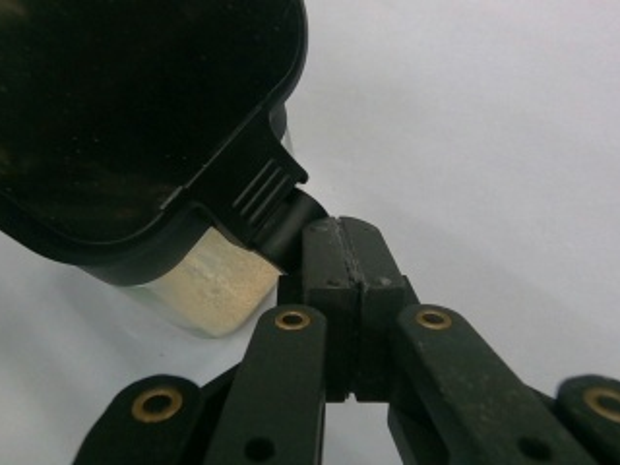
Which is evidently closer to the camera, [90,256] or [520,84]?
[90,256]

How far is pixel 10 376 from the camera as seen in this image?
17.2 centimetres

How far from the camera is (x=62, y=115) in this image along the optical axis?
0.267 feet

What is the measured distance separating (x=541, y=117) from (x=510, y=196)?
4.5cm

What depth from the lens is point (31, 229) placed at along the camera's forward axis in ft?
0.270

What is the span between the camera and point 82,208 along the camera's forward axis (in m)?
0.086

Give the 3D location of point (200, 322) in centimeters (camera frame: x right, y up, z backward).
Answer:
(-4.4, -3.6, -16.9)

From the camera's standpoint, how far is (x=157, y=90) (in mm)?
89

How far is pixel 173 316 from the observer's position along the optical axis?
173mm

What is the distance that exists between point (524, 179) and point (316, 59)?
124 mm

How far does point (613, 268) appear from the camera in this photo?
0.506ft

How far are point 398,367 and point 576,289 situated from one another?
0.114 metres

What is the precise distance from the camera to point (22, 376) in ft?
0.562

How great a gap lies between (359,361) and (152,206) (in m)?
0.055

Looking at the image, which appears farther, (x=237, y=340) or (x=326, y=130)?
(x=326, y=130)

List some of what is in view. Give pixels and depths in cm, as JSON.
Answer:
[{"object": "lid", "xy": [88, 107], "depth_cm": 8.3}, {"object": "jar", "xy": [217, 281], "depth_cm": 17.6}]

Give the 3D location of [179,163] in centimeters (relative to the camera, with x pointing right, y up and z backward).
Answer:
(-2.9, 1.5, -9.4)

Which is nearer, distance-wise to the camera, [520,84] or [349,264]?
[349,264]
